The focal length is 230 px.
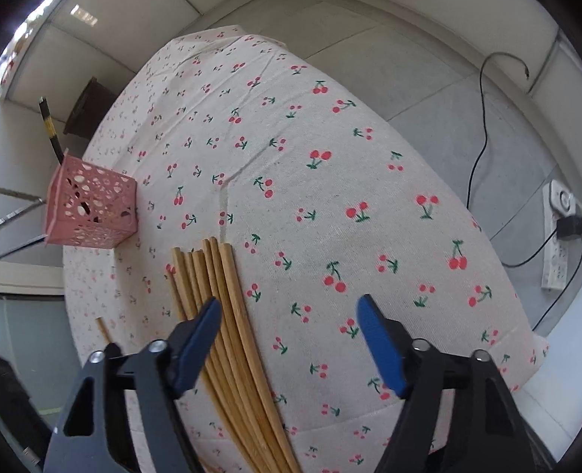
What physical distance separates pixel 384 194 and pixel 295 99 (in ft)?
0.337

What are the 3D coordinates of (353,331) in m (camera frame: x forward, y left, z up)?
(0.125, -0.037, -0.056)

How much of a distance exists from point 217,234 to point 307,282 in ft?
0.252

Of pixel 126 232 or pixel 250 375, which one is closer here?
pixel 250 375

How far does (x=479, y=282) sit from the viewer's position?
10.0cm

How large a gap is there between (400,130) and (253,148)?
1.145 feet

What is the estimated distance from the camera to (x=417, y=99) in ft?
1.210

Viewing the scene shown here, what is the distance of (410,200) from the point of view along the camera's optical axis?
122 mm

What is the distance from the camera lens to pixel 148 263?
0.194 m

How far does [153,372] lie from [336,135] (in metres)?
0.161

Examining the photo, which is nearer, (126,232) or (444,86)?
(126,232)

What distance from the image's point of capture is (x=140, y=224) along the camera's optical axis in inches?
8.15

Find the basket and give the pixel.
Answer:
[92,204]

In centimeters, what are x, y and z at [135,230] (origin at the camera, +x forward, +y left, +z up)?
(20.7, 16.7, 0.8)

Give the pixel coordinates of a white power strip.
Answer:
(557, 263)

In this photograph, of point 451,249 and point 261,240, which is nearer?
point 451,249

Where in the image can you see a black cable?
(486,141)

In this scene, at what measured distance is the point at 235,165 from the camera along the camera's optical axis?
0.169 metres

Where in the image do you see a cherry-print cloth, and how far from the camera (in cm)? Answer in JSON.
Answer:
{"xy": [331, 181], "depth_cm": 14.1}

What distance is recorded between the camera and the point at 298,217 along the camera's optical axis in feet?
0.479

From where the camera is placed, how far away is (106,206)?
0.574ft
